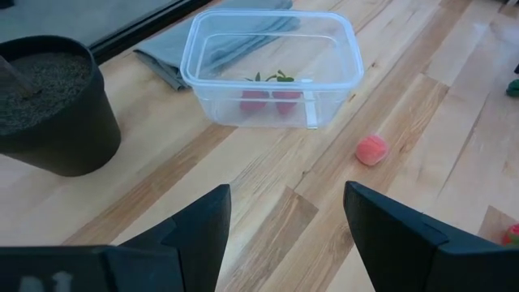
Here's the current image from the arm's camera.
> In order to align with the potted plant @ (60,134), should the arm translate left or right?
Left.
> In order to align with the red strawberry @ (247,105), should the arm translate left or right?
Left.
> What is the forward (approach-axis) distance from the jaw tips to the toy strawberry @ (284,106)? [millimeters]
170 mm.
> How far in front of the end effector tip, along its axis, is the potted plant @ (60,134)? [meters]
0.11 m.
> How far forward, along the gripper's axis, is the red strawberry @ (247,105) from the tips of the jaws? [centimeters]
17 cm.
